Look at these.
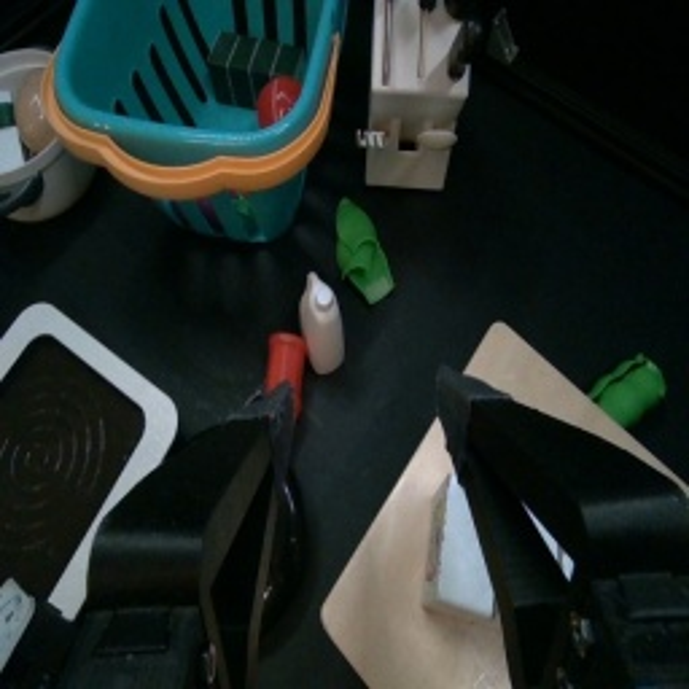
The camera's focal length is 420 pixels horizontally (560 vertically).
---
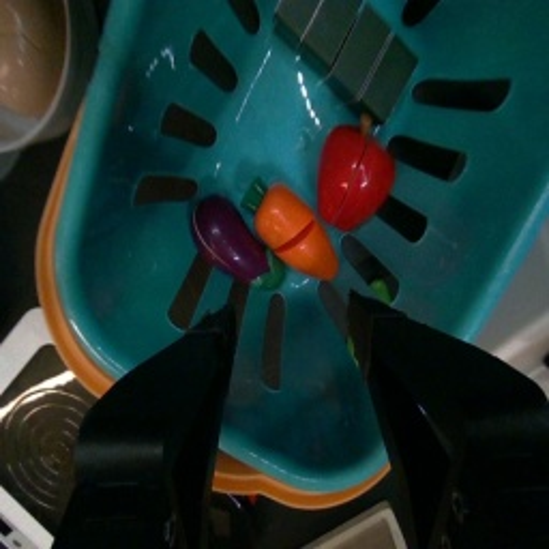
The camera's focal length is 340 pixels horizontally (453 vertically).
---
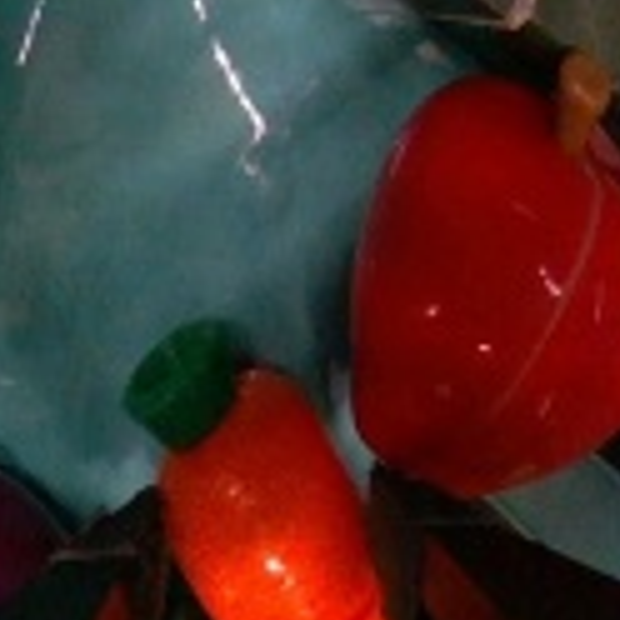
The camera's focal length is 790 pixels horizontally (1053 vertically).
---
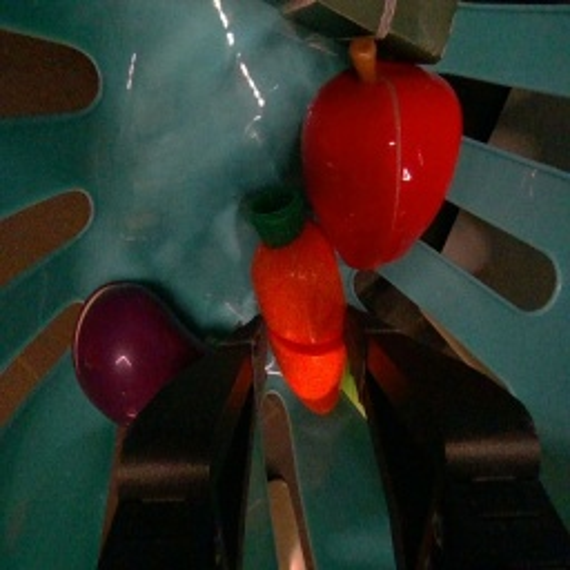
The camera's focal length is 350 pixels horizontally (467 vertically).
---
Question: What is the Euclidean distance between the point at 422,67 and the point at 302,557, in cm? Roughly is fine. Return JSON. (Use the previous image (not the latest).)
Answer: {"result_cm": 8}

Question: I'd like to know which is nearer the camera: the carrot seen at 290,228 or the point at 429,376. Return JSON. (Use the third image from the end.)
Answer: {"result": "point at 429,376"}

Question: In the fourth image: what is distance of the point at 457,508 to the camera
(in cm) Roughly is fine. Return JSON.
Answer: {"result_cm": 7}

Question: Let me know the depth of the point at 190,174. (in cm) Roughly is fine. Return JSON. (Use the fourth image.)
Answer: {"result_cm": 14}

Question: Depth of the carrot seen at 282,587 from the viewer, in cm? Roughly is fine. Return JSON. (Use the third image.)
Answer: {"result_cm": 13}

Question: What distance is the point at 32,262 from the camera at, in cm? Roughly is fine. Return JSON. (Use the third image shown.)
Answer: {"result_cm": 16}

